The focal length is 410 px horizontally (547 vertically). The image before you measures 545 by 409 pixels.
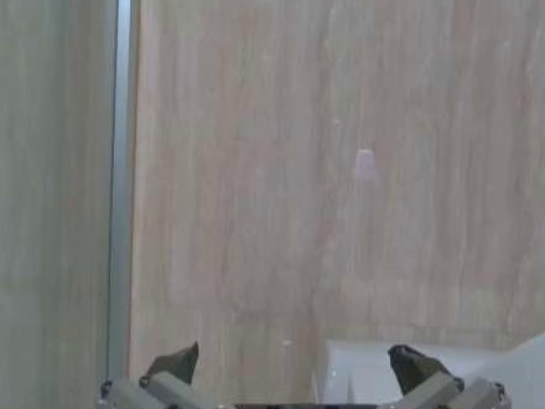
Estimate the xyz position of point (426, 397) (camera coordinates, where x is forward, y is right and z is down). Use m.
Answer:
(0.142, 0.056, 0.052)

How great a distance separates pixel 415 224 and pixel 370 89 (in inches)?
8.18

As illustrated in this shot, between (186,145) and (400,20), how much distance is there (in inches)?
17.07

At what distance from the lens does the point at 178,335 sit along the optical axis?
0.73 m

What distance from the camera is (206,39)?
74.8 centimetres

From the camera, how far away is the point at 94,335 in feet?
2.26

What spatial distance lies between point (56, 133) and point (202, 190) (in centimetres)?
26.6

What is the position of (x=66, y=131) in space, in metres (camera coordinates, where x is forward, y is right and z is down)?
(0.720, -0.364, -0.095)

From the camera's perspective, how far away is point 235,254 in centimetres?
73.8

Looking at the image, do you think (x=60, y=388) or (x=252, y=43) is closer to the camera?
(x=60, y=388)

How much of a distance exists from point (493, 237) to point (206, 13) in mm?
622

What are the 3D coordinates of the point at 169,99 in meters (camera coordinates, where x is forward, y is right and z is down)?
(0.744, -0.189, -0.142)

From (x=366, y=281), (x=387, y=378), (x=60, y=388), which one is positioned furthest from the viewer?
(x=366, y=281)

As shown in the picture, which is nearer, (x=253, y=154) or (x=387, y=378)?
(x=387, y=378)

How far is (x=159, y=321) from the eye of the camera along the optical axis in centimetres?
72.6

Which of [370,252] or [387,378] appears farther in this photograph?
[370,252]

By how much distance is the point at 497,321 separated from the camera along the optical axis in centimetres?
74.5

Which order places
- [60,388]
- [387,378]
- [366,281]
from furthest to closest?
1. [366,281]
2. [60,388]
3. [387,378]

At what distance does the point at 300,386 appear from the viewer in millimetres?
731

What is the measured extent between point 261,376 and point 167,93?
42.3 centimetres

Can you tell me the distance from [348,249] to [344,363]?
19.9 centimetres

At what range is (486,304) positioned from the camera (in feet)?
2.45

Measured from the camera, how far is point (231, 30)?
0.75 meters
